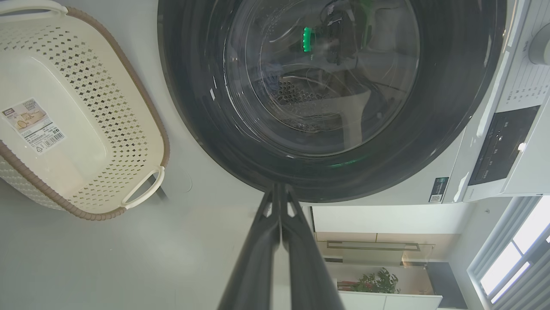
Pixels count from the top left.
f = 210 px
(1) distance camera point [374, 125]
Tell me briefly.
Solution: About 15.0 inches.
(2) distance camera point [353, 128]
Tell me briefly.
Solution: About 15.5 inches.
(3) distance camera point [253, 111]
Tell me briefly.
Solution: About 16.4 inches.
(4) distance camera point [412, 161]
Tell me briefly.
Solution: About 13.8 inches.
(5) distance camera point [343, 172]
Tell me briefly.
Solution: About 15.7 inches.
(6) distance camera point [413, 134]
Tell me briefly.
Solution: About 13.4 inches.
